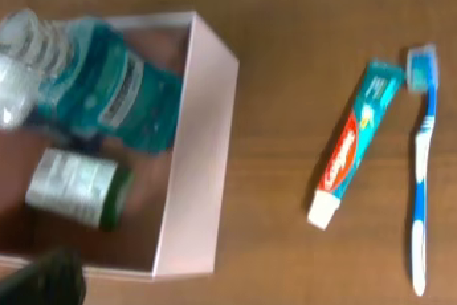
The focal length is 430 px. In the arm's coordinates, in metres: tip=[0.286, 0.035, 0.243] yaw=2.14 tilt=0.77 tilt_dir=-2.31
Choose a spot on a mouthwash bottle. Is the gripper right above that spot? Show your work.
Mouthwash bottle: pixel (58, 72)
Spot straight below the gripper: (370, 253)
Offset right in the image ≈ -0.183 m
Offset up in the image ≈ 0.110 m
Image right, in the arm's axes = (cos(yaw), sin(yaw)) = (cos(2.14), sin(2.14)) = (-0.539, 0.842)
Image up, in the arm's axes = (-sin(yaw), cos(yaw)) = (-0.842, -0.539)
Move = offset right × image right + offset up × image up = -0.183 × (-0.539, 0.842) + 0.110 × (-0.842, -0.539) = (0.006, -0.213) m
Goal = tip + move = (0.286, 0.035) + (0.006, -0.213) = (0.292, -0.178) m
Distance to move = √(0.006² + (-0.213)²) = 0.213 m
Lined up (within 0.02 m)? 0.213 ≥ 0.02, so no
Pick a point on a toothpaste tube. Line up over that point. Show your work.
Toothpaste tube: pixel (382, 82)
Spot straight below the gripper: (370, 253)
Offset right in the image ≈ 0.017 m
Offset up in the image ≈ 0.135 m
Image right, in the arm's axes = (cos(yaw), sin(yaw)) = (cos(2.14), sin(2.14)) = (-0.539, 0.842)
Image up, in the arm's axes = (-sin(yaw), cos(yaw)) = (-0.842, -0.539)
Move = offset right × image right + offset up × image up = 0.017 × (-0.539, 0.842) + 0.135 × (-0.842, -0.539) = (-0.123, -0.058) m
Goal = tip + move = (0.286, 0.035) + (-0.123, -0.058) = (0.163, -0.023) m
Distance to move = √((-0.123)² + (-0.058)²) = 0.136 m
Lined up to begin with (within 0.02 m)? 0.136 ≥ 0.02, so no
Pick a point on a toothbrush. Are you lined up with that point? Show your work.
Toothbrush: pixel (423, 69)
Spot straight below the gripper: (370, 253)
Offset right in the image ≈ 0.049 m
Offset up in the image ≈ 0.144 m
Image right, in the arm's axes = (cos(yaw), sin(yaw)) = (cos(2.14), sin(2.14)) = (-0.539, 0.842)
Image up, in the arm's axes = (-sin(yaw), cos(yaw)) = (-0.842, -0.539)
Move = offset right × image right + offset up × image up = 0.049 × (-0.539, 0.842) + 0.144 × (-0.842, -0.539) = (-0.148, -0.036) m
Goal = tip + move = (0.286, 0.035) + (-0.148, -0.036) = (0.138, -0.001) m
Distance to move = √((-0.148)² + (-0.036)²) = 0.152 m
Lined up (within 0.02 m)? 0.152 ≥ 0.02, so no
